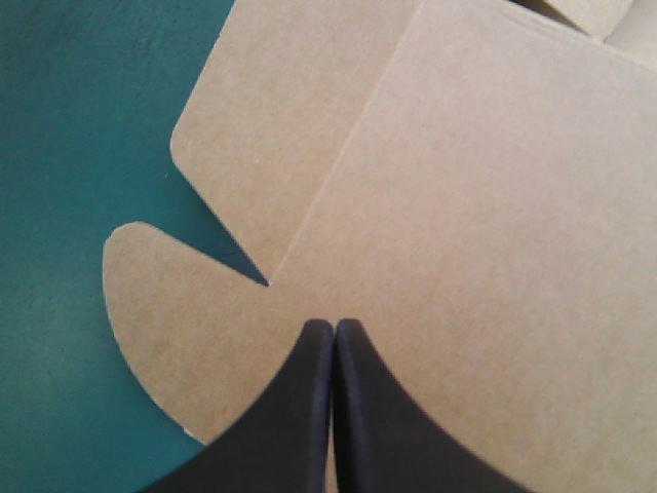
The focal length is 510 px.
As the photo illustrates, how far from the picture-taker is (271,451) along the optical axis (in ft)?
0.224

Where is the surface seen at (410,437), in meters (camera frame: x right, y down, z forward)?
(0.012, 0.031, 0.073)

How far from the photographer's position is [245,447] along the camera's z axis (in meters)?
0.069

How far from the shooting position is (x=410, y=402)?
84 millimetres

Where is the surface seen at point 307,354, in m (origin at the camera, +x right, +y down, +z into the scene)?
(-0.004, 0.026, 0.099)

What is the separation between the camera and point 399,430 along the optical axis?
7.5 centimetres

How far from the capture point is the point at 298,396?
0.276 feet

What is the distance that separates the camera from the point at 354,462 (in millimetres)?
68

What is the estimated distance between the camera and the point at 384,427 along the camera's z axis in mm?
76

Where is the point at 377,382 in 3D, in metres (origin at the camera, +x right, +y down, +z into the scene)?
(0.009, 0.028, 0.090)

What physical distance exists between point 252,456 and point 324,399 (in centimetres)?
2.2

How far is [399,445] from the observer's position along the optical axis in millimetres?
71

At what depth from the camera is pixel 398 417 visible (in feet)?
0.259
